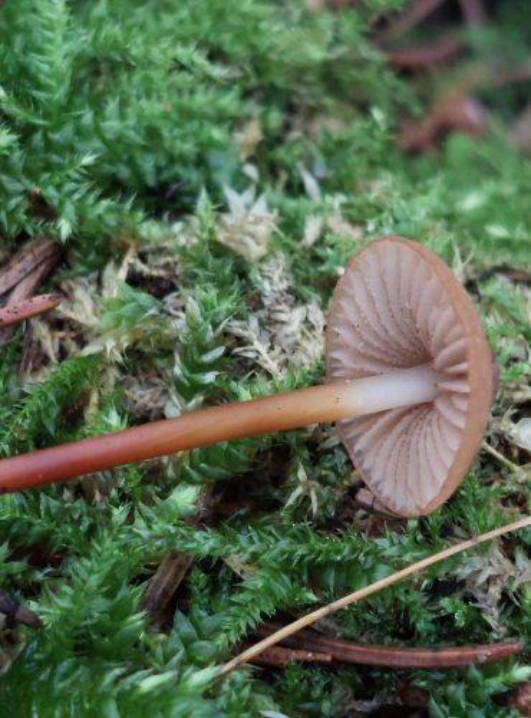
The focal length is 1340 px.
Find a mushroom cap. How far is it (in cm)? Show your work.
Location: (408, 335)
Opposite edges: (393, 237), (428, 510)
Span in the image = sqrt((428 - 393)^2 + (510 - 237)^2) = 275 px
Actual span: about 1.8 cm
Depth = focal length * actual span / span in the image = 1340 * 1.8 / 275 = 8.8 cm
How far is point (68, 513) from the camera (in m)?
0.090
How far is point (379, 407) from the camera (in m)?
0.090
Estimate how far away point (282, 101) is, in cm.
11.8
